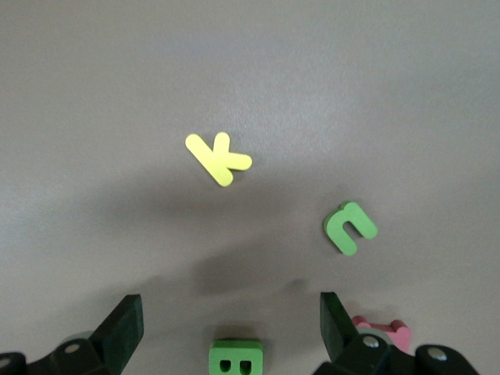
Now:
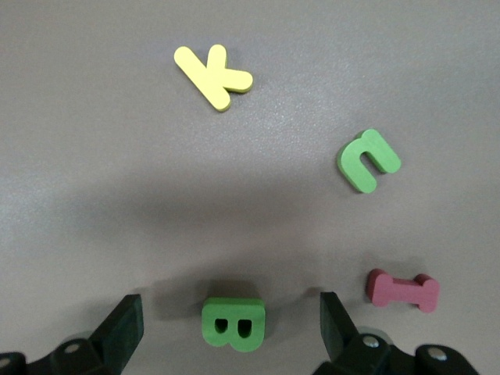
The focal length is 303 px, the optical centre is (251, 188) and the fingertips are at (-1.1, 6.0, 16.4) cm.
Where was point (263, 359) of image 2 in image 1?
out of view
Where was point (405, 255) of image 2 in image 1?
[382, 304]
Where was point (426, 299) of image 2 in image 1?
[400, 343]
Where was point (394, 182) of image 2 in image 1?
[372, 245]
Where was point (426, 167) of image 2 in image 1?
[399, 234]
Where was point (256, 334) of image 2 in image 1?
[255, 372]
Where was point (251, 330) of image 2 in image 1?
[251, 369]
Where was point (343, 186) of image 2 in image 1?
[329, 247]
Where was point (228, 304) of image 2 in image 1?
[231, 347]
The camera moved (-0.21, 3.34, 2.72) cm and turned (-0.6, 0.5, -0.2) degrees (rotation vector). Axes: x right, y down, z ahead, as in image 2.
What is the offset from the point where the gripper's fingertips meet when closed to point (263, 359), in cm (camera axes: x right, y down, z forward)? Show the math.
In image 1: out of view, so can't triangulate
Depth by eye ~ 15.5 cm
Right of the camera = (x - centre x) * depth / focal length = (263 - 251) * 15.5 / 303 = 0.6 cm
Down from the camera = (y - centre y) * depth / focal length = (359 - 188) * 15.5 / 303 = 8.7 cm
Offset = (right, down, depth) - fingertips = (0.6, 8.7, 15.5) - (-1.1, 6.0, 16.4) = (1.7, 2.7, -0.9) cm
Would closing now pinch that exact spot? no
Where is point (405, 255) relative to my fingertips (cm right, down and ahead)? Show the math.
In image 1: (382, 304)
Lens distortion: small
Corrected for the turn = (382, 304) rotated by (0.6, -0.5, 0.2) degrees = (378, 300)
Disparity in y = 300 - 255 = 45 px
Pixels from centre = 300 - 188 = 112 px
Depth = (focal length * move down - pixels from centre * move ahead) / disparity = (303 * 3.34 - 112 * 2.72) / 45 = (1012.02 - 304.64) / 45 = 707.38 / 45 = 15.7 cm
Right of the camera = (x - centre x) * depth / focal length = (405 - 251) * 15.7 / 303 = 8.0 cm
Down from the camera = (y - centre y) * depth / focal length = (255 - 188) * 15.7 / 303 = 3.5 cm
Offset = (right, down, depth) - fingertips = (8.0, 3.5, 15.7) - (-1.1, 6.0, 16.4) = (9.1, -2.5, -0.7) cm
Would closing now pinch that exact spot? no
